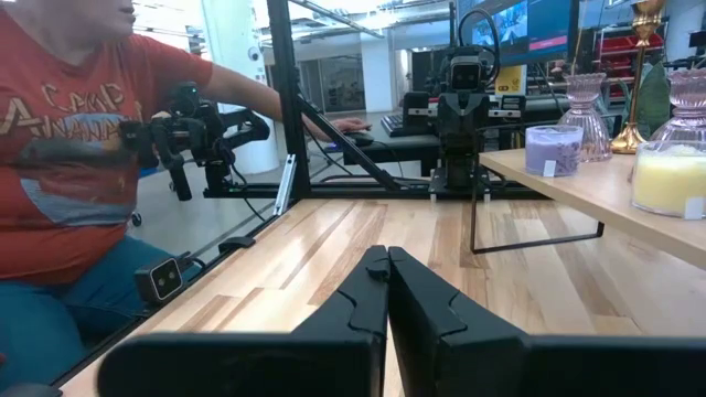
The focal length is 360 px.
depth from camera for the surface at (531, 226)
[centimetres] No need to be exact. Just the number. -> 60
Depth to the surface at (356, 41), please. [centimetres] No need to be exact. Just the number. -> 432
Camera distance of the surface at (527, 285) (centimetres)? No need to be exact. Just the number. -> 44
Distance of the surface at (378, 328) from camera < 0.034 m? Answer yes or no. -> No
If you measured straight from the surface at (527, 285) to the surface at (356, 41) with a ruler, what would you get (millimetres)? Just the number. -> 4374
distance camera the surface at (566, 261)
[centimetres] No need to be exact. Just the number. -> 48
